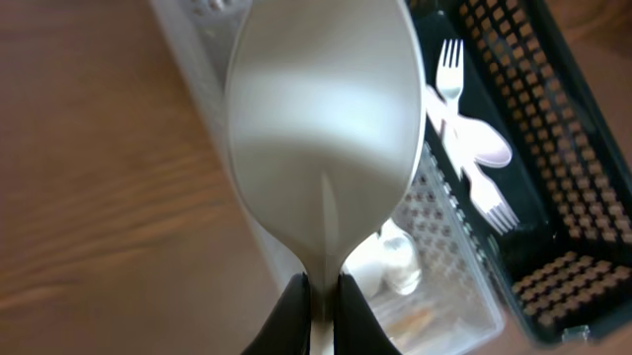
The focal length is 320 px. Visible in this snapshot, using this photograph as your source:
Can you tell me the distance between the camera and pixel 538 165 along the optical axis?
294 millimetres

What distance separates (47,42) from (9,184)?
129 millimetres

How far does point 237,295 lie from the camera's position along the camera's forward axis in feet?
0.943

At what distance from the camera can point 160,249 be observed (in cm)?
28.2

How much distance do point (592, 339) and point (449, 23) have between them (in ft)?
0.932

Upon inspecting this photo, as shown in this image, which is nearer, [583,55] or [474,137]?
[474,137]

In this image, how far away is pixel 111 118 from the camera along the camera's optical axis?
0.930 feet

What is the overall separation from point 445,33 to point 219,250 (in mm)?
295

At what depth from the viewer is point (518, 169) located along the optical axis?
12.05 inches

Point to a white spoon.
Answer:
[321,128]

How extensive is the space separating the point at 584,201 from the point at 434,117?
0.477 feet

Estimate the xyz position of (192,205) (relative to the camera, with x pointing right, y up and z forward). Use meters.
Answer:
(-0.113, -0.025, 0.287)

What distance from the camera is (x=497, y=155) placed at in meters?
0.284

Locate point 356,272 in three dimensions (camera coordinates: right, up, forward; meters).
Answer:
(0.036, -0.087, 0.296)

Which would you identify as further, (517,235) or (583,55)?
(583,55)

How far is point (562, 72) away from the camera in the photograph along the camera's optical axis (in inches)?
9.46

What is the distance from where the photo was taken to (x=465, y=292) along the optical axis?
0.240m

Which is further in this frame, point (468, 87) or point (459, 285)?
point (468, 87)
